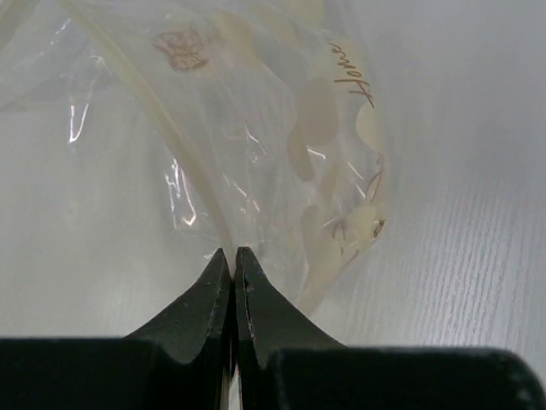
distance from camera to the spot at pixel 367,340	26.4 cm
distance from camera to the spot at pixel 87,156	31.0 cm
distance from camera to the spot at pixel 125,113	29.8 cm
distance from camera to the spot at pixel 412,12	26.0 cm
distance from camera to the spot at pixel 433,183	25.7 cm
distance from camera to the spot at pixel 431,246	25.7 cm
